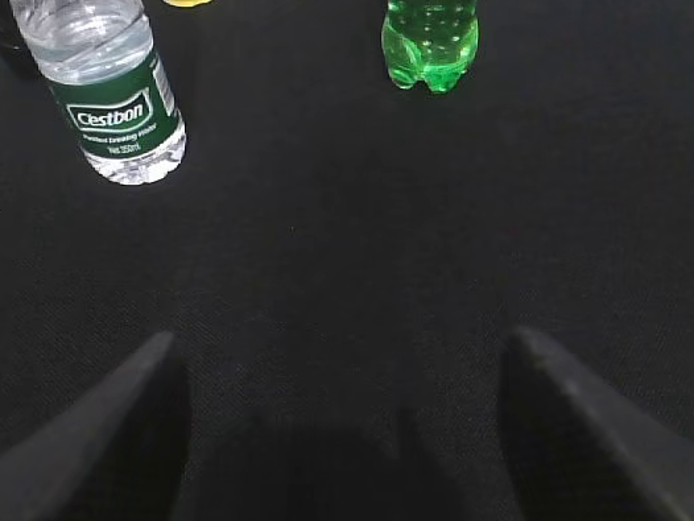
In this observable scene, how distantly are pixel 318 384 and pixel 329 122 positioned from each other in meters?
0.155

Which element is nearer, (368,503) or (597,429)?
(597,429)

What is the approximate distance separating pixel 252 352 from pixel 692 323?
18.9 centimetres

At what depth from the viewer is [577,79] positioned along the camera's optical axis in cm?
36.4

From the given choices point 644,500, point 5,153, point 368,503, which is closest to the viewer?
point 644,500

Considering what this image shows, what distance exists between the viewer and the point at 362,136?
1.152 ft

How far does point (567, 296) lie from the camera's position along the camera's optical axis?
28.9cm

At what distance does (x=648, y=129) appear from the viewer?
34.0cm

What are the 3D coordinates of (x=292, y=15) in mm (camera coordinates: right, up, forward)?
(-35, 158, 415)

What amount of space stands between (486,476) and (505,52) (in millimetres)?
248

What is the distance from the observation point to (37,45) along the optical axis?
0.899 feet

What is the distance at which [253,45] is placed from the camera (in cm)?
40.0

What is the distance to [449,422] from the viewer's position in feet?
0.855

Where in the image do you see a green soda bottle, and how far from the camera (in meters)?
[433,17], 0.329 meters

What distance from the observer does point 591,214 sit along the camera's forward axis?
312 millimetres

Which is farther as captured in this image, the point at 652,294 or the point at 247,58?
the point at 247,58

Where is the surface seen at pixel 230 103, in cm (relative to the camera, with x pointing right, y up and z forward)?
(-6.7, 9.1, 37.3)

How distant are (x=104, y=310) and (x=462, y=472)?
0.173 metres
